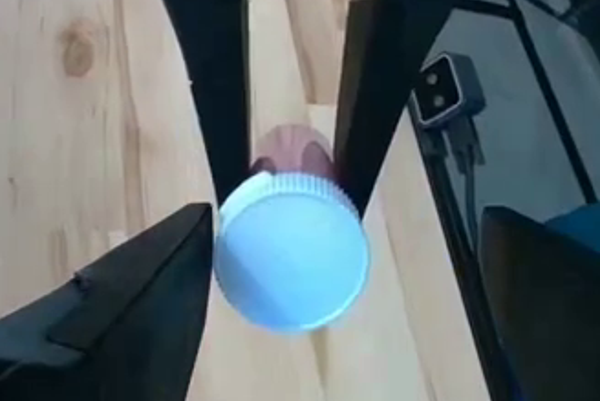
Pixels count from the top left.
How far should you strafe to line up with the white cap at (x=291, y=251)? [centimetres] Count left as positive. 1.2
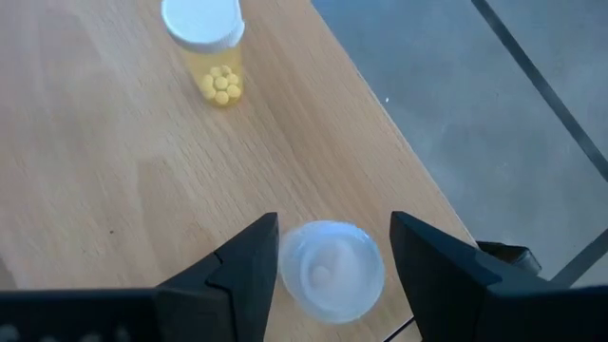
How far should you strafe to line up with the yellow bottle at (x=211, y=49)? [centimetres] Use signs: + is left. 4.5
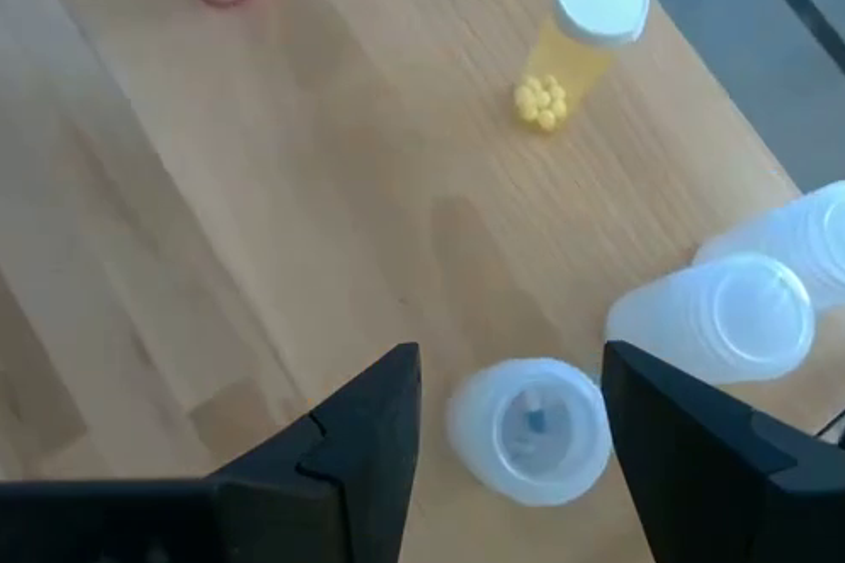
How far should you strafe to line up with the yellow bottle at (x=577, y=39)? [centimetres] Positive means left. -1.9
